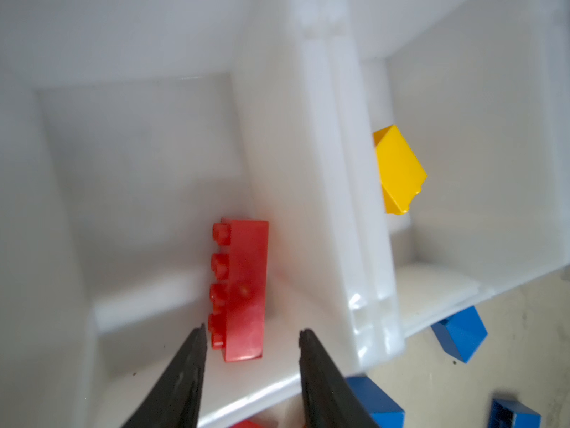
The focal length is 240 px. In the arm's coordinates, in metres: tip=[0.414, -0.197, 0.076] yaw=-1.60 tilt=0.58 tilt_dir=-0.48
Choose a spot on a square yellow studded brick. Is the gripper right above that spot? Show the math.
Square yellow studded brick: pixel (402, 173)
Spot straight below the gripper: (240, 322)
Error right in the picture ~ 0.095 m
Error up in the picture ~ 0.071 m
Picture right, in the arm's axes = (cos(yaw), sin(yaw)) = (cos(-1.60), sin(-1.60)) = (-0.029, -1.000)
Picture up, in the arm's axes = (-sin(yaw), cos(yaw)) = (1.000, -0.029)
Move = error right * picture right + error up * picture up = 0.095 * (-0.029, -1.000) + 0.071 * (1.000, -0.029) = (0.068, -0.097) m
Goal = tip + move = (0.414, -0.197) + (0.068, -0.097) = (0.482, -0.294) m
Length of the move = sqrt(0.068**2 + (-0.097)**2) = 0.118 m
Lined up (within 0.02 m)? 0.118 >= 0.02, so no
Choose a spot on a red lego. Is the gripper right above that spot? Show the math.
Red lego: pixel (241, 237)
Spot straight below the gripper: (240, 322)
Error right in the picture ~ 0.000 m
Error up in the picture ~ 0.039 m
Picture right, in the arm's axes = (cos(yaw), sin(yaw)) = (cos(-1.60), sin(-1.60)) = (-0.029, -1.000)
Picture up, in the arm's axes = (-sin(yaw), cos(yaw)) = (1.000, -0.029)
Move = error right * picture right + error up * picture up = 0.000 * (-0.029, -1.000) + 0.039 * (1.000, -0.029) = (0.039, -0.001) m
Goal = tip + move = (0.414, -0.197) + (0.039, -0.001) = (0.453, -0.198) m
Length of the move = sqrt(0.039**2 + (-0.001)**2) = 0.039 m
Lined up (within 0.02 m)? 0.039 >= 0.02, so no
